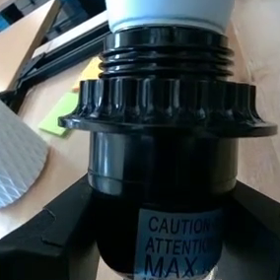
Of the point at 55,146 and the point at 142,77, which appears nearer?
the point at 142,77

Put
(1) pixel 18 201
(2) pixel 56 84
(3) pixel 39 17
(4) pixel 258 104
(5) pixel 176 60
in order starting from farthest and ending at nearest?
(3) pixel 39 17 > (2) pixel 56 84 > (1) pixel 18 201 > (4) pixel 258 104 > (5) pixel 176 60

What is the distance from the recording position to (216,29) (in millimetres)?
81

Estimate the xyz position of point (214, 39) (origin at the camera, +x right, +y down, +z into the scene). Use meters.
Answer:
(0.018, -0.025, 0.078)

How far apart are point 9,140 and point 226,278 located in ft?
1.161

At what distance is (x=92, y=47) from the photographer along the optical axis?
1.893 ft

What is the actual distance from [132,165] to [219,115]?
0.92 inches

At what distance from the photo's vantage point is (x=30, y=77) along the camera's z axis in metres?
0.636

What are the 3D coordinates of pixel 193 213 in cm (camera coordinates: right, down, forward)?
(1.3, 1.7, 7.7)

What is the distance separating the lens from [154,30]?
75 mm

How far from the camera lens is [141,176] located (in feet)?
0.247

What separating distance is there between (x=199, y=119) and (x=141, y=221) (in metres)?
0.028

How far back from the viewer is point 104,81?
77mm

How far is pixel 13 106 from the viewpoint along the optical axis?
604 mm

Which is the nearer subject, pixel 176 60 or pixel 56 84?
pixel 176 60

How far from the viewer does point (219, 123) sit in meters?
0.073

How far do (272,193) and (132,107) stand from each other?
0.708 feet
